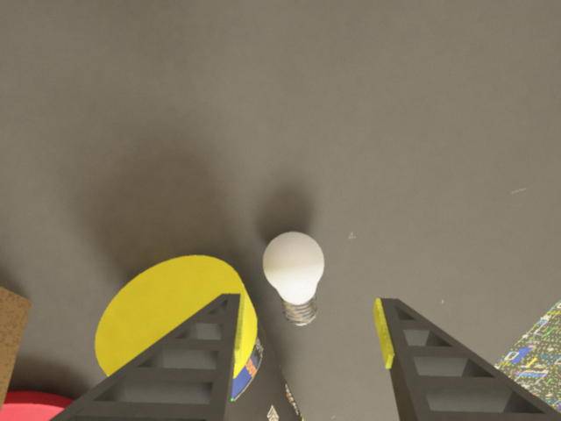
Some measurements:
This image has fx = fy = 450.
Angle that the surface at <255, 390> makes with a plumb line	47°
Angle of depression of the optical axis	51°
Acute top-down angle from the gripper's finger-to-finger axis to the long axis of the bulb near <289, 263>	81°
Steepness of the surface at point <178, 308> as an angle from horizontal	90°
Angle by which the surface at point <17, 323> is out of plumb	0°
